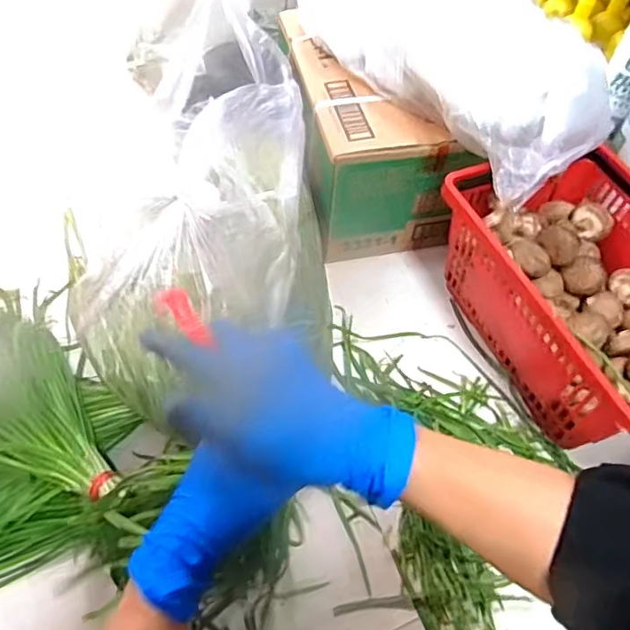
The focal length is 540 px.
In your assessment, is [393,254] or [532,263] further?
[393,254]

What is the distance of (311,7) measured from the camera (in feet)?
2.914

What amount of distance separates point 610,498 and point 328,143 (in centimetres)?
61.0

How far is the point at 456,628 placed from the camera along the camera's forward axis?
0.661 meters

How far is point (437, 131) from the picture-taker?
0.802 meters

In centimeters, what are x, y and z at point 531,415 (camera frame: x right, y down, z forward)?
(32.5, 15.0, 81.4)

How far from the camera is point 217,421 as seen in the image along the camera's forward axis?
588 millimetres

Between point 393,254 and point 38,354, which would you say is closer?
point 38,354

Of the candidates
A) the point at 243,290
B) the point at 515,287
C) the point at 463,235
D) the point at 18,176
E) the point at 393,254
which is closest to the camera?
the point at 243,290

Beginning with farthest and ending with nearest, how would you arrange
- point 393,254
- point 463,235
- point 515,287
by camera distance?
point 393,254 > point 463,235 > point 515,287

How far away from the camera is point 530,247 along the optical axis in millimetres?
810

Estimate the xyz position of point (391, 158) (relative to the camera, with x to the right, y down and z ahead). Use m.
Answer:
(0.113, -0.231, 0.780)

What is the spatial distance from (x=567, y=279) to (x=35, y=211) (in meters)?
0.944

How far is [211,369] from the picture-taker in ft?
1.942

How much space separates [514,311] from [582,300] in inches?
6.63

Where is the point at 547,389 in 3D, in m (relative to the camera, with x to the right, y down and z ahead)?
(0.327, 0.103, 0.762)

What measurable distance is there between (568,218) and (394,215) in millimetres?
283

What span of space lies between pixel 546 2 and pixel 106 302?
866mm

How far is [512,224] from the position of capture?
83.9cm

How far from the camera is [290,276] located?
2.205ft

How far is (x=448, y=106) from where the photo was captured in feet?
2.362

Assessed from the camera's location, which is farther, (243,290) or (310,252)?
(310,252)

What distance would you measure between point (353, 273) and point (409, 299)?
10.6 cm
